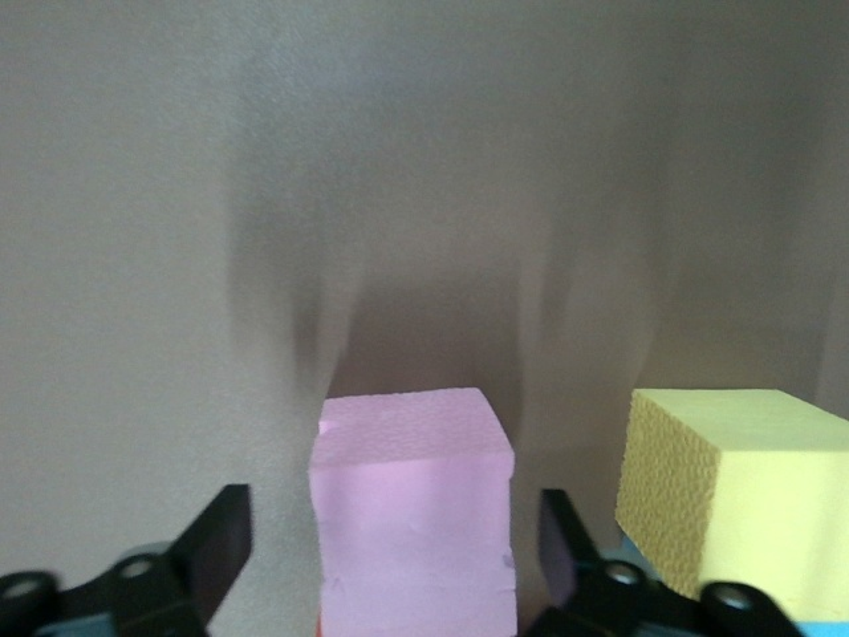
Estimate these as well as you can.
Camera's view: is rightward or leftward the way to push the pink block at (x=411, y=470) so it ends up touching the yellow block at (x=735, y=483)?
Answer: rightward
If a detector's box slid from the pink block at (x=411, y=470) onto the yellow block at (x=735, y=483) by mistake, did it slide right or left?
Answer: right
